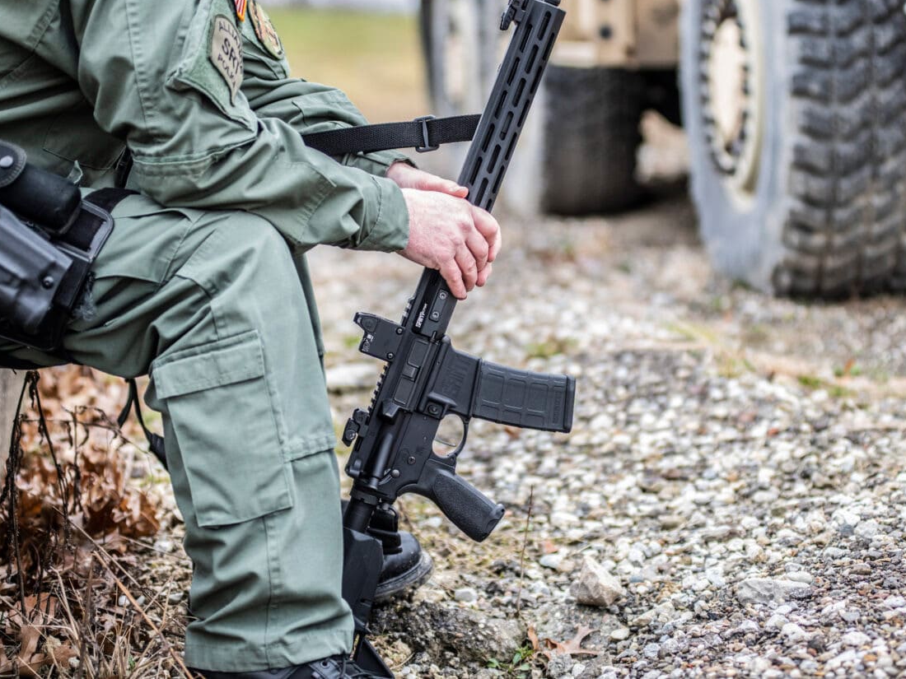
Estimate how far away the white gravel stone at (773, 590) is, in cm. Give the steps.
Endpoints: (735, 591), (812, 591)
True size: about 14.0 cm
Size in pixels = 812 - 735 = 77 px
Focal length: about 1210 px
Depth = focal length * true size / size in pixels = 1210 * 14.0 / 77 = 220.0 cm
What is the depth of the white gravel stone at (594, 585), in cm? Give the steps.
Endpoints: (583, 559), (625, 594)
True size: about 10.5 cm
Size in pixels = sqrt((625 - 583)^2 + (594 - 559)^2) = 55 px
Depth = focal length * true size / size in pixels = 1210 * 10.5 / 55 = 231.0 cm
